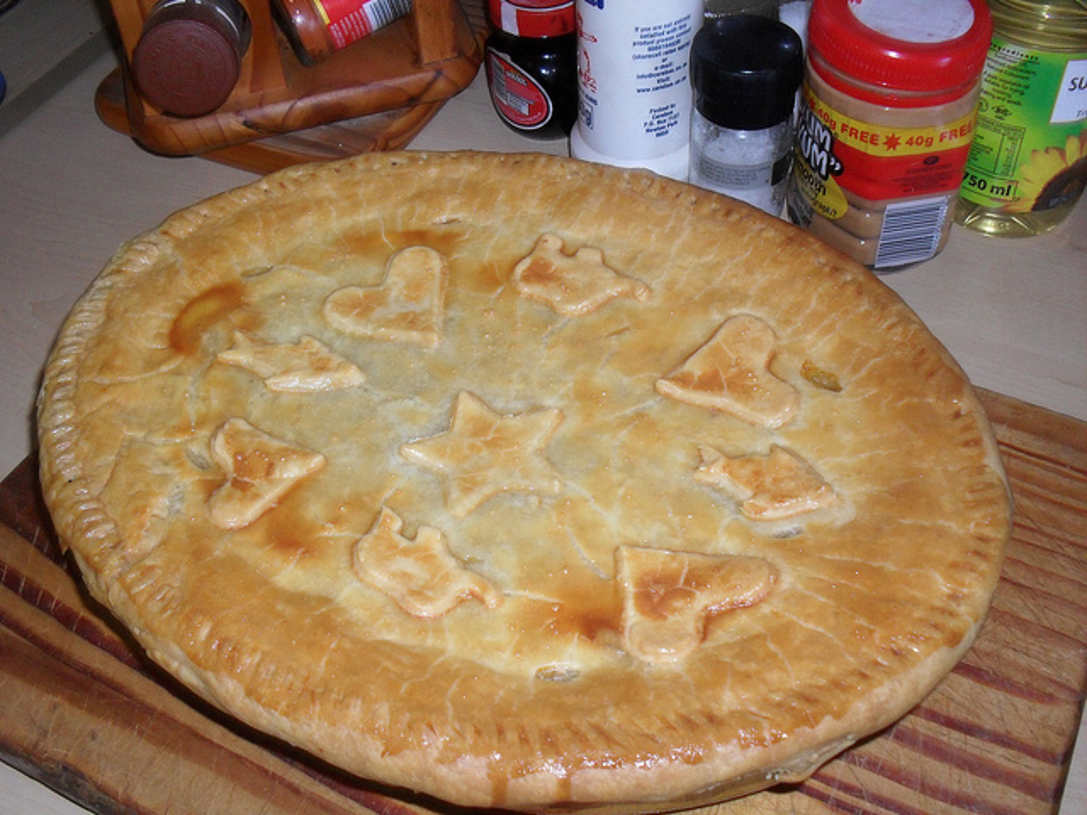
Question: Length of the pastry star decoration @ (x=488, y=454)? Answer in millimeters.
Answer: 53 mm

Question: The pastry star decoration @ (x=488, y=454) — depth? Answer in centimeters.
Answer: 59.4 cm

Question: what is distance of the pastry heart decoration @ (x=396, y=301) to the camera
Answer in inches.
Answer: 25.3 in

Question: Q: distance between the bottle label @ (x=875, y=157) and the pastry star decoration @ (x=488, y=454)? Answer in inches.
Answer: 8.6 in

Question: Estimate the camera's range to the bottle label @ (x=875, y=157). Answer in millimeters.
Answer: 672 mm

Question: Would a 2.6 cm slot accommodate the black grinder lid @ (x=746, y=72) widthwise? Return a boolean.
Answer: false

